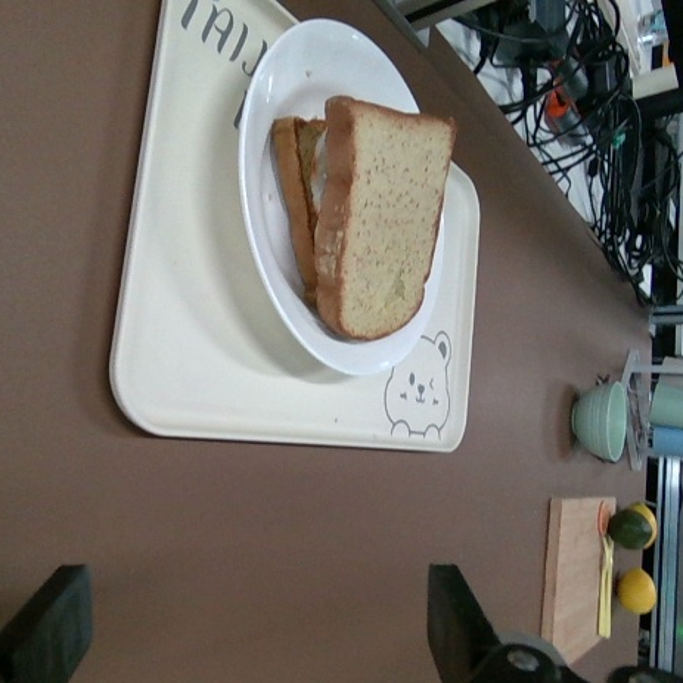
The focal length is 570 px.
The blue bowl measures 8 cm across.
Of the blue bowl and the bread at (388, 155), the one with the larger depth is the blue bowl.
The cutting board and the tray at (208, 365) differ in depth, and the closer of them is the tray.
